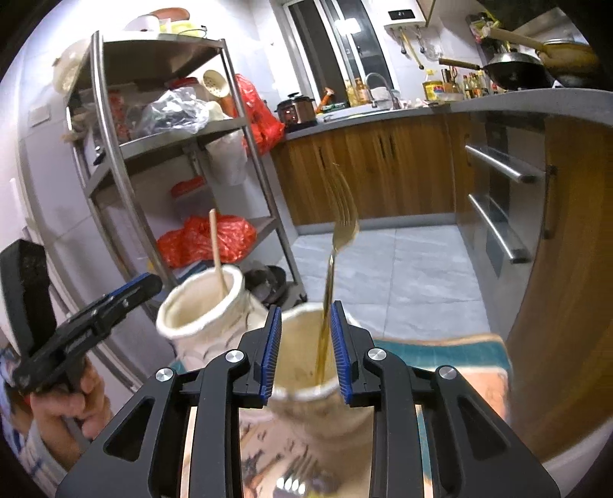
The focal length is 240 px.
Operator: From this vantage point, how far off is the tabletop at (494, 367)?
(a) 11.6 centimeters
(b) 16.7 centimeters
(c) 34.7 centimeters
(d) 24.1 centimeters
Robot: (b)
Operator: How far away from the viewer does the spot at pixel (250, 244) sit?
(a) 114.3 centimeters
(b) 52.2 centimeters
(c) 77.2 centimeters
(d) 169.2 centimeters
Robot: (c)
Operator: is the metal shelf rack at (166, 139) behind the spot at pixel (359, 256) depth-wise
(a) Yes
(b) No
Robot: (b)
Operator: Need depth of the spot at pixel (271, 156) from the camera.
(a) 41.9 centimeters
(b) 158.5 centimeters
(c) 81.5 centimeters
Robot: (b)
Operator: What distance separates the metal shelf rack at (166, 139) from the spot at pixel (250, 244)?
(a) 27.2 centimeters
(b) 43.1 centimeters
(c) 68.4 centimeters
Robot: (b)
